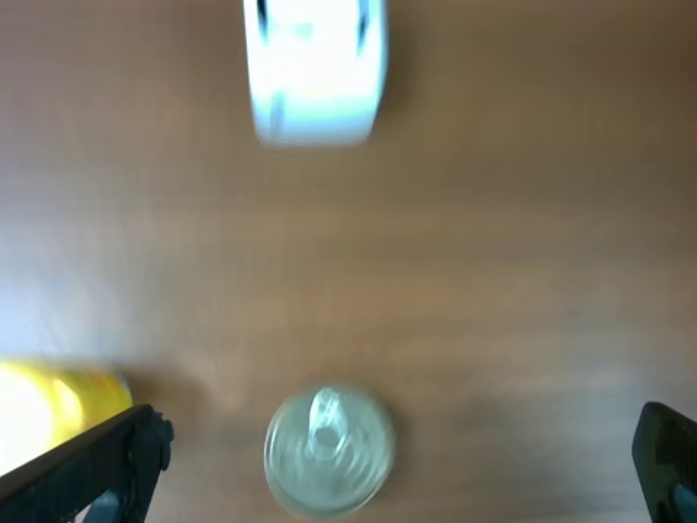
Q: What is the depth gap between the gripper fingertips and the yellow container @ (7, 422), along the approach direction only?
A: Approx. 8.2 centimetres.
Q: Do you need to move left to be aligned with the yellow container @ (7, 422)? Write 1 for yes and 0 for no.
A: 1
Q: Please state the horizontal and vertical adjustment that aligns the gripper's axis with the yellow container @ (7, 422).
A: Left by 17.2 centimetres; down by 8.1 centimetres.
